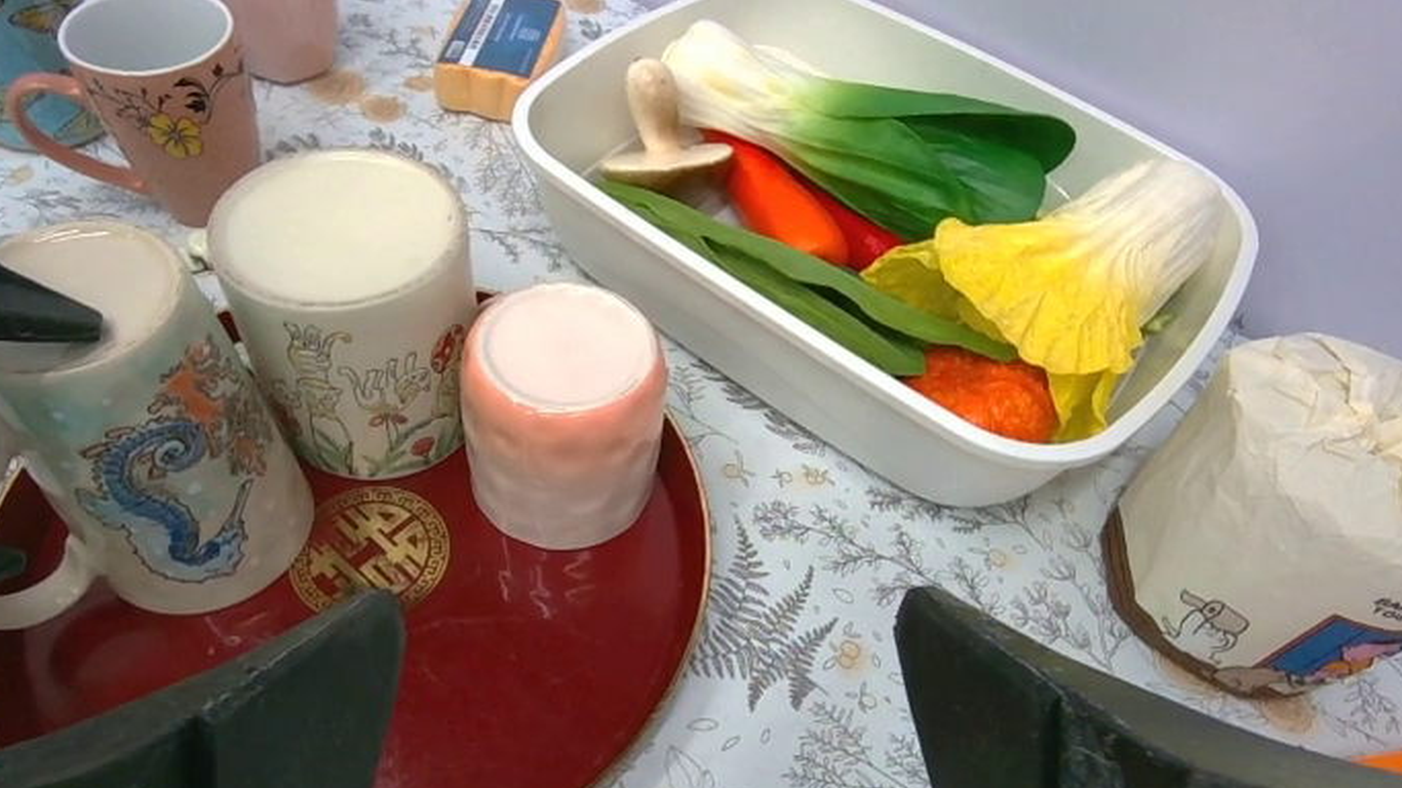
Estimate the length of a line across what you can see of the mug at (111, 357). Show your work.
True size ≈ 14.8 cm
Opposite edges: (99, 222), (133, 605)
Size in pixels = √((133 - 99)² + (605 - 222)²) = 385 px
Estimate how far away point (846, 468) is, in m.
0.45
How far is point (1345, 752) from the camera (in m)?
0.39
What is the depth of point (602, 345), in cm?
35.8
